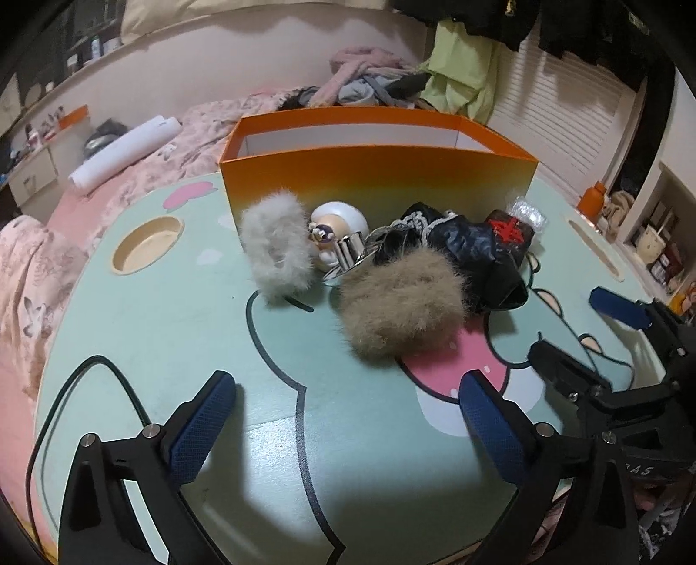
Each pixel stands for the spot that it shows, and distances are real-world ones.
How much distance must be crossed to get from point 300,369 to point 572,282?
0.244 m

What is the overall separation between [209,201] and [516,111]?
108.7 cm

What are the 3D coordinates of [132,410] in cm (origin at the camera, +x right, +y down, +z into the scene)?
(-11.1, 6.0, 9.5)

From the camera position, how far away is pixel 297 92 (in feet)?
2.866

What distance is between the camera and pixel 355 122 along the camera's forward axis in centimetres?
22.6

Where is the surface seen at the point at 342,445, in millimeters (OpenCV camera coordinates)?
(-2, 62, 97)

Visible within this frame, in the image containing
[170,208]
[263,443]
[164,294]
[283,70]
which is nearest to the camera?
[263,443]

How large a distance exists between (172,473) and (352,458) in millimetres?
68

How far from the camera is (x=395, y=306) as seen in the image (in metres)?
0.102

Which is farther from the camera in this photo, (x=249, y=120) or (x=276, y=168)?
(x=249, y=120)

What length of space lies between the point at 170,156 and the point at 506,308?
2.690ft

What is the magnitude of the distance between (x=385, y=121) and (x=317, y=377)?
24.7 cm

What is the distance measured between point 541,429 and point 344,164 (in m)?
0.151

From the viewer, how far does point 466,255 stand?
0.120 meters

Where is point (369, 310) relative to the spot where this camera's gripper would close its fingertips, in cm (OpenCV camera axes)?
(1.0, -2.8, -2.5)

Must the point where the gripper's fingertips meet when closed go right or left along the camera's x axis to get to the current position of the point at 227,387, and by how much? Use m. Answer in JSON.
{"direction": "left", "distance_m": 0.050}

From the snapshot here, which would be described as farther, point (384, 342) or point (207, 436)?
point (384, 342)

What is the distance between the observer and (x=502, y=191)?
177 mm

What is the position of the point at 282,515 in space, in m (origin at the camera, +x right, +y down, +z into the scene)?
(-0.025, 0.087, 0.075)

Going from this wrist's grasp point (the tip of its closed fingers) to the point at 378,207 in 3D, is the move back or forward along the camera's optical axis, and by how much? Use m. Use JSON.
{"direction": "forward", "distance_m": 0.036}

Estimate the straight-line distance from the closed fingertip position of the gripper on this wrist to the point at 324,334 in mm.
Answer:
18

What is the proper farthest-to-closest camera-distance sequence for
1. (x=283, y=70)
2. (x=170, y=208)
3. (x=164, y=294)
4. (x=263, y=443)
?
(x=283, y=70)
(x=170, y=208)
(x=164, y=294)
(x=263, y=443)

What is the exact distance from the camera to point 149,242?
0.197m

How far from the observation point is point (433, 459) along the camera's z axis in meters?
0.092

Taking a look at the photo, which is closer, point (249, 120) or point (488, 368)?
point (488, 368)

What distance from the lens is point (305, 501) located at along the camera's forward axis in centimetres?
8.0

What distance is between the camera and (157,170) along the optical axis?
1.736ft
